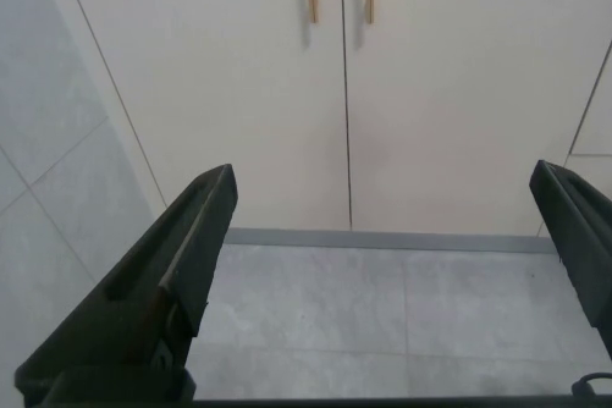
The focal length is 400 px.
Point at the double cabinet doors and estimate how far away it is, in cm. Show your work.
Pixel: (457, 92)
Opposite edges: (123, 102), (586, 102)
Size in the image = 586 - 123 = 463 px
Physical size ≈ 83.4 cm
Depth = focal length * physical size / size in the image = 400 * 83.4 / 463 = 72.1 cm
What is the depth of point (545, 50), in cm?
63.9
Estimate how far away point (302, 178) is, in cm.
84.1
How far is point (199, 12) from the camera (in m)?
0.619
